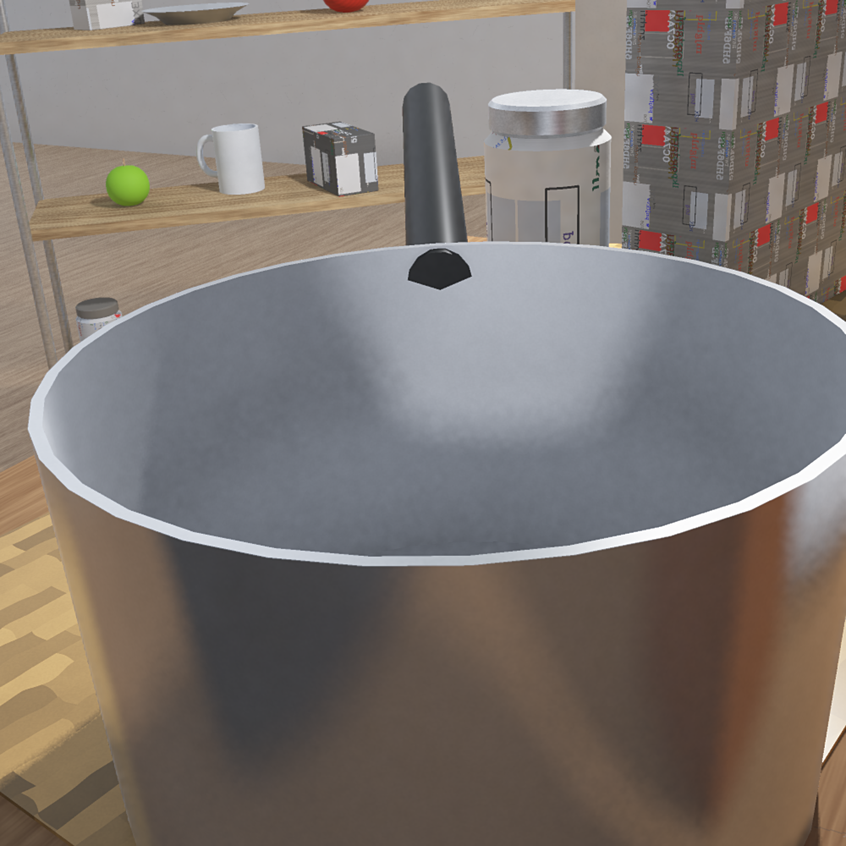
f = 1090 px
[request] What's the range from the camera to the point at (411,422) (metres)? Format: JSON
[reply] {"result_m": 0.382}
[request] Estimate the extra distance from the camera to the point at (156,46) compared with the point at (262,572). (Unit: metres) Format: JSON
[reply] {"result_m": 4.292}
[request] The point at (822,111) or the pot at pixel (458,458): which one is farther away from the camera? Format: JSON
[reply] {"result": "point at (822,111)"}
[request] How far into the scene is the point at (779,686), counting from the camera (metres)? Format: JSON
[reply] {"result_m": 0.220}
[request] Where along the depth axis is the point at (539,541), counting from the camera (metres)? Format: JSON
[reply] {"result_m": 0.397}
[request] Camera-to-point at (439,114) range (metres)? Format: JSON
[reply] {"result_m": 0.466}
